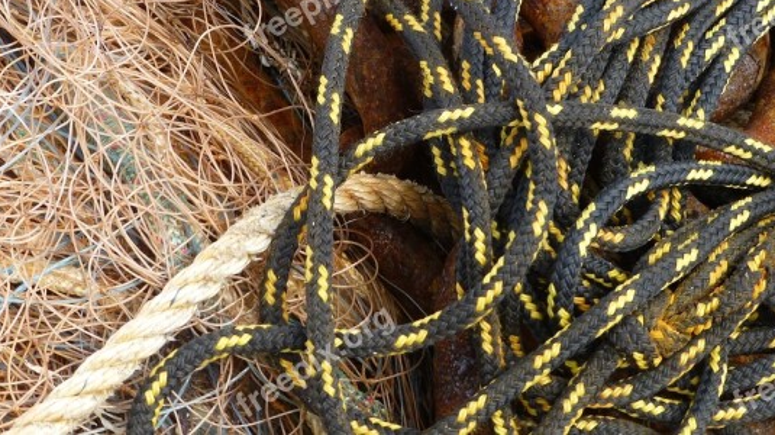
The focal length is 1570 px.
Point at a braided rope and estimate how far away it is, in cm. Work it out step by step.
Location: (209, 287)
Endpoints: (9, 431), (396, 179)
Size in the image = sqrt((396 - 9)^2 + (431 - 179)^2) = 462 px
True size ≈ 21.0 cm
Depth = focal length * true size / size in the image = 1570 * 21.0 / 462 = 71.4 cm
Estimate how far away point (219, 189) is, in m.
0.78
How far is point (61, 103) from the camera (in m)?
0.76
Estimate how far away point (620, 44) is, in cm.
76.3
